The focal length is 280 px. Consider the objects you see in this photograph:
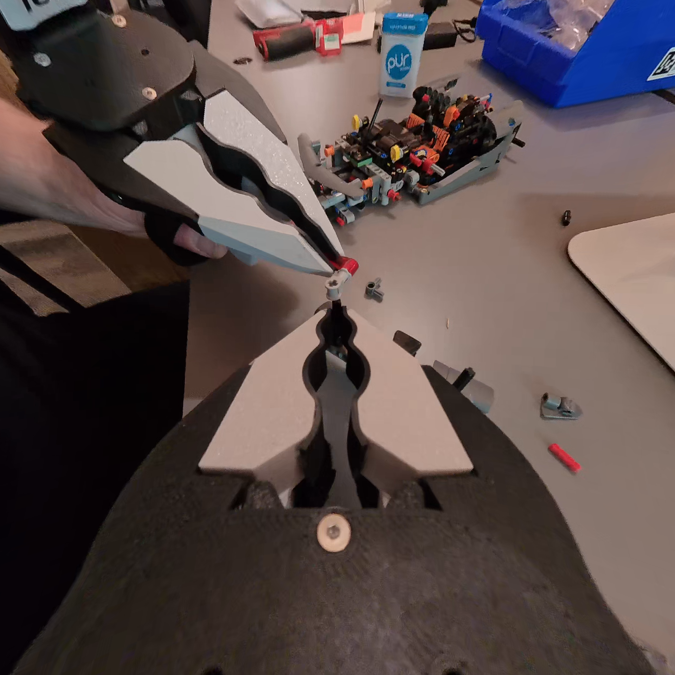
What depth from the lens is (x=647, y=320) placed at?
193 millimetres

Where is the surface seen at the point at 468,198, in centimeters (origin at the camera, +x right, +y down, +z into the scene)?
(12.6, -13.4, 27.3)

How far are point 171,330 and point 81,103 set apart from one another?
0.17 metres

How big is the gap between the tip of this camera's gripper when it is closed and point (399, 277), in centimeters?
9.6

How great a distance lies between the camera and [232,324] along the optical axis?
21.0 cm

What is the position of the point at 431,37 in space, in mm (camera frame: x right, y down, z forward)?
(155, -494, 466)

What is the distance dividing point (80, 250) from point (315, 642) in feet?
6.26

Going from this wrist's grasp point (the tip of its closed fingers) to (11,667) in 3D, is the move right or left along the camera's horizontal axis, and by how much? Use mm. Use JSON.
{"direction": "left", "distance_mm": 130}

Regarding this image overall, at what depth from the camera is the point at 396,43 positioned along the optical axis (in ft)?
1.13

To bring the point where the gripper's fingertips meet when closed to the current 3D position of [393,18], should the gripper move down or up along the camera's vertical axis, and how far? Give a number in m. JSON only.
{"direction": "up", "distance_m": 0.353}

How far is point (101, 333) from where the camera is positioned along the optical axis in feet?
0.82

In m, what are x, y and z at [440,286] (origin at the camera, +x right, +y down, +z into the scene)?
(0.080, -0.040, 0.221)

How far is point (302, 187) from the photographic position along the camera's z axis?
14.1cm

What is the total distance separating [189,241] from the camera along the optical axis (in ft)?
0.51

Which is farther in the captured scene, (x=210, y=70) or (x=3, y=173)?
(x=3, y=173)

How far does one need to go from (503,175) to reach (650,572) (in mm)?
317

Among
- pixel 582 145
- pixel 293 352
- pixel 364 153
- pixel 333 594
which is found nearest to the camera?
pixel 333 594

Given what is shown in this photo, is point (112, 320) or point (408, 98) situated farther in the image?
point (408, 98)

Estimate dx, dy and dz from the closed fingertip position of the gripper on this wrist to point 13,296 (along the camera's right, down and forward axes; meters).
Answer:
(-0.385, -0.033, 0.184)

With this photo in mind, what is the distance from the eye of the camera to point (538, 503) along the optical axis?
0.190 ft

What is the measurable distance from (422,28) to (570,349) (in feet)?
1.29

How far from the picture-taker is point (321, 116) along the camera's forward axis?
0.37m

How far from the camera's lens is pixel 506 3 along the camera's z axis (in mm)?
391

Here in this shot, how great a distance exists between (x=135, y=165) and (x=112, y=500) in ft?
0.56

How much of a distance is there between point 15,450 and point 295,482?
0.530 ft

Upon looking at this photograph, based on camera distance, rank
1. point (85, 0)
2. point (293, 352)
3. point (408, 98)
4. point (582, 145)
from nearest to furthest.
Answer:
1. point (293, 352)
2. point (85, 0)
3. point (582, 145)
4. point (408, 98)
